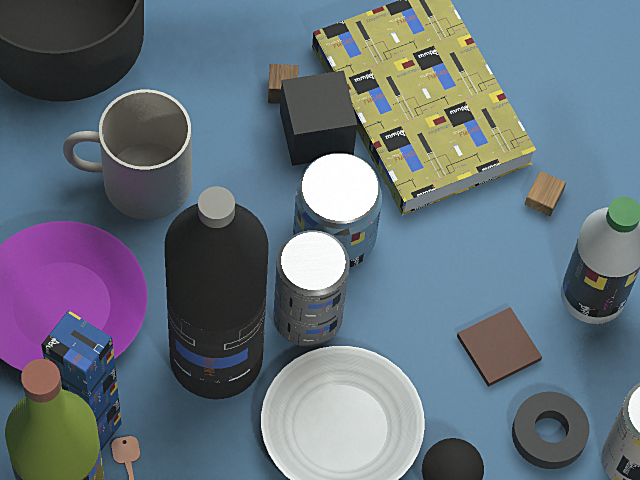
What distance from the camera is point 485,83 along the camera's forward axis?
6.737 feet

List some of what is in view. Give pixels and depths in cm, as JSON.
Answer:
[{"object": "plate", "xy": [342, 417], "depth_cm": 191.2}, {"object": "can", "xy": [310, 288], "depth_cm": 184.0}]

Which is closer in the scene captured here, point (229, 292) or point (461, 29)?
point (229, 292)

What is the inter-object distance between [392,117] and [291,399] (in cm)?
31.1

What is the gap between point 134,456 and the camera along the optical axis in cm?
188.6

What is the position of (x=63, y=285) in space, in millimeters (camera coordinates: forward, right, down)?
(1960, -245, 43)

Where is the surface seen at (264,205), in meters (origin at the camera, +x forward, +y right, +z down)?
(2.013, -0.054, -0.034)

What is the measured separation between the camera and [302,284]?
1.841 m

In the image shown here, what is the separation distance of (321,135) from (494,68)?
218mm

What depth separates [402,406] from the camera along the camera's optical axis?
191.0 centimetres

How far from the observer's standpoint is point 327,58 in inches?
81.08

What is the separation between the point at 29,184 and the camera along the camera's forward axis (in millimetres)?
2012

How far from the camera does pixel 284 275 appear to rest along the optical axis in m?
1.846

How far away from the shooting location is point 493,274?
1991 mm

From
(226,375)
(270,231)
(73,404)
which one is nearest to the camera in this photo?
(73,404)

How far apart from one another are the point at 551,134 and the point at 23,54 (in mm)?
531

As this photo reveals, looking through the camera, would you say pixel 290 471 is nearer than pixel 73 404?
No

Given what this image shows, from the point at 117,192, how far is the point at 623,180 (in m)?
0.502
